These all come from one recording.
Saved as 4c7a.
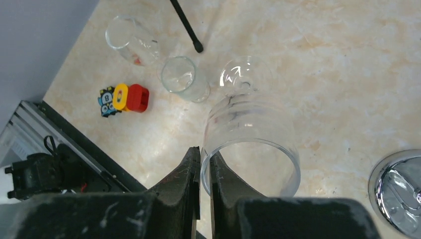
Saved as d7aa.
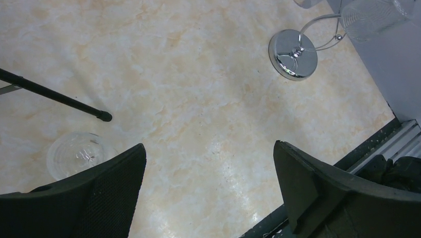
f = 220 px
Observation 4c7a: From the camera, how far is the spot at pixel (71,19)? 62.1 centimeters
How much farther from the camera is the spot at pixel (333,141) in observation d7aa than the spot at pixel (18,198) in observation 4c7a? 19.2 centimeters
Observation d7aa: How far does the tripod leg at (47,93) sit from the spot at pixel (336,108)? 65.6 centimeters
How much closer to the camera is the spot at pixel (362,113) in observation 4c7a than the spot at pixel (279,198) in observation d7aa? 10.7 centimeters
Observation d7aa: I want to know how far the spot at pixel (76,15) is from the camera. 46.0 centimeters
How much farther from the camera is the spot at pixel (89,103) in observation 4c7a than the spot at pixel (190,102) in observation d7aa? 7.6 centimeters
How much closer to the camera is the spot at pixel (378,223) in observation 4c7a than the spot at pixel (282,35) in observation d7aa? 22.9 centimeters
